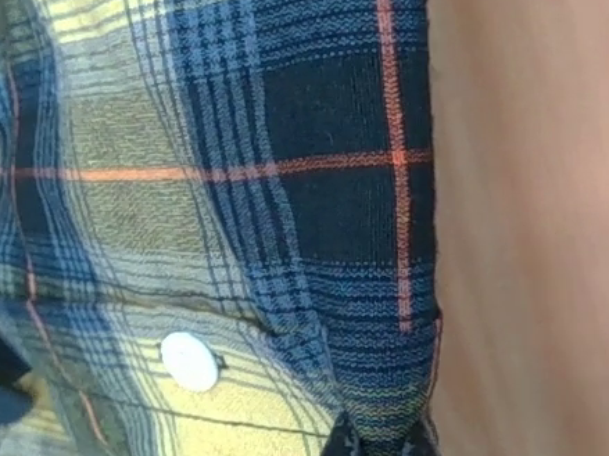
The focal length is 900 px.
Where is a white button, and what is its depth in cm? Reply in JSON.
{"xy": [189, 358], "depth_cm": 20.3}
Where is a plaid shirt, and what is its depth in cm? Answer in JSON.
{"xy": [115, 85], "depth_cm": 18.3}
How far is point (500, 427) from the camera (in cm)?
23.7
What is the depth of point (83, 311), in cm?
22.2
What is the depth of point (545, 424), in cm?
23.1
